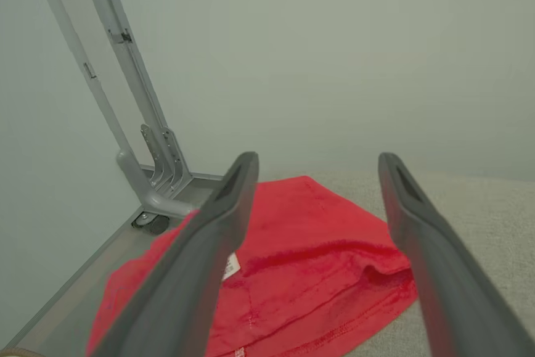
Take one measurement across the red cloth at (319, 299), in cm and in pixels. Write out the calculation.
Actual size ≈ 12.4 cm
Edges: (239, 270), (386, 324)
Size in pixels = √((386 - 239)² + (324 - 270)²) = 157 px
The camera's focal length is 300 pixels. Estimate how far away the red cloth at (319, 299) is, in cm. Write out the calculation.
Distance from the camera = focal length × actual size / size in pixels = 300 × 12.4 / 157 = 23.7 cm
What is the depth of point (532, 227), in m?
0.293
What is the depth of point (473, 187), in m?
0.356
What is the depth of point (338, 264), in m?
0.248
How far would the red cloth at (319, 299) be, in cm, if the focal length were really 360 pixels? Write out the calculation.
Distance from the camera = focal length × actual size / size in pixels = 360 × 12.4 / 157 = 28.4 cm
